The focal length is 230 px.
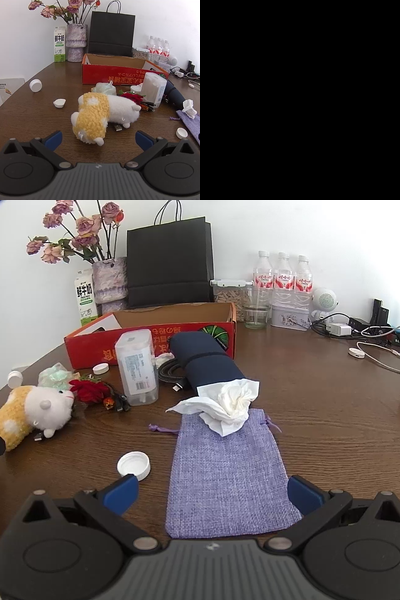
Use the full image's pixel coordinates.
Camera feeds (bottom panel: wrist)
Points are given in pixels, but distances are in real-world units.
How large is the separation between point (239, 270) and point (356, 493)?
701mm

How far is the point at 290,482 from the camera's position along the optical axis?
11.7 cm

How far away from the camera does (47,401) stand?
221 millimetres

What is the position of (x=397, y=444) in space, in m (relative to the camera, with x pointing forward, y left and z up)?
(0.195, -0.237, -0.046)

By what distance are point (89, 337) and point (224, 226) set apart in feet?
1.81

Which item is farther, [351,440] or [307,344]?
[307,344]

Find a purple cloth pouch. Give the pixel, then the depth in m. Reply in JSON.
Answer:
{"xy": [229, 471], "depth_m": 0.188}

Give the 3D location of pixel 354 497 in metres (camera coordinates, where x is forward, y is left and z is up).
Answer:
(0.151, -0.133, -0.081)

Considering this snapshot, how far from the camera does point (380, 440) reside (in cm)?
20.4

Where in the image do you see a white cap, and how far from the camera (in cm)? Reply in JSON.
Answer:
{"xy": [133, 465], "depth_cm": 19.2}

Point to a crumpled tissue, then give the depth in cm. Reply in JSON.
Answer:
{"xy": [229, 403], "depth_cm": 22.4}

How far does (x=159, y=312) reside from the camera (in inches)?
22.15

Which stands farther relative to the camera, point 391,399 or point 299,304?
point 299,304

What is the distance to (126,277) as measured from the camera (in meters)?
0.65

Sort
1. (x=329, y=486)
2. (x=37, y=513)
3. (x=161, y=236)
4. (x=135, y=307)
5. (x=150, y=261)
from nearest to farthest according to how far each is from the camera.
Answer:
1. (x=37, y=513)
2. (x=329, y=486)
3. (x=161, y=236)
4. (x=150, y=261)
5. (x=135, y=307)

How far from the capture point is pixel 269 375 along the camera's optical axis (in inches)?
13.38

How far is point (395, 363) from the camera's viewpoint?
1.316 feet

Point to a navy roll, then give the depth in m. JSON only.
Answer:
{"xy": [210, 366], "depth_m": 0.269}

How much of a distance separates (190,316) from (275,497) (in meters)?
0.50

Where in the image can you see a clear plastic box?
[138,366]

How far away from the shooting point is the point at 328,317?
605mm

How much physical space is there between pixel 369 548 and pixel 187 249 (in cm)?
68.9
